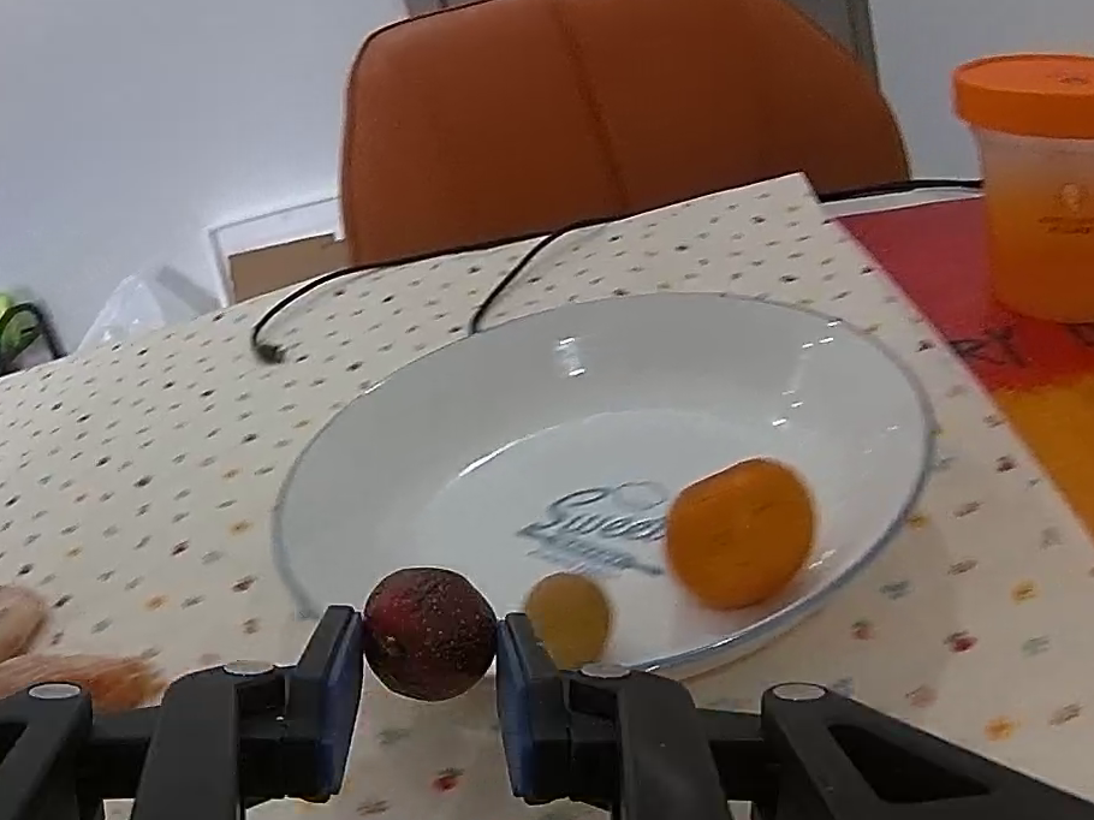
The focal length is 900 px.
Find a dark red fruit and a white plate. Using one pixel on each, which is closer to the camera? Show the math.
Dark red fruit: at (426, 622), depth ≈ 13.1 cm
White plate: at (533, 449), depth ≈ 34.4 cm
Comparison: 13.1 < 34.4
Closer: dark red fruit
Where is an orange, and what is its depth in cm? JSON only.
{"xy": [741, 530], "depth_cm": 22.8}
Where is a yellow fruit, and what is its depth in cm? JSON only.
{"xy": [566, 606], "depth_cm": 23.5}
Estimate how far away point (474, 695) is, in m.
0.251
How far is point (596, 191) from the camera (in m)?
0.723
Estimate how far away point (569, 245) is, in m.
0.558
